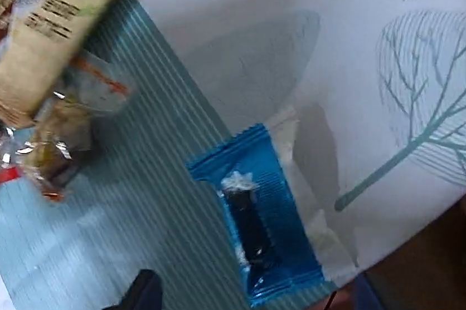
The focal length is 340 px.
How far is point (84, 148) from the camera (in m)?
0.17
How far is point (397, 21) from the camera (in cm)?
14.0
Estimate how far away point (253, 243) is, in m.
0.14
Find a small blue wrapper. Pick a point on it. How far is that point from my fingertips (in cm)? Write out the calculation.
Where the fingertips would meet: at (261, 279), depth ≈ 12.9 cm
Small blue wrapper: at (273, 250), depth ≈ 14.3 cm
Forward = object depth - fingertip depth = 14.3 - 12.9 = 1.4 cm
Right of the fingertips ≈ 0.5 cm
Down from the fingertips ≈ -0.9 cm
Distance = √(forward² + right² + down²) = √(1.4² + 0.5² + (-0.9)²) = 1.7 cm
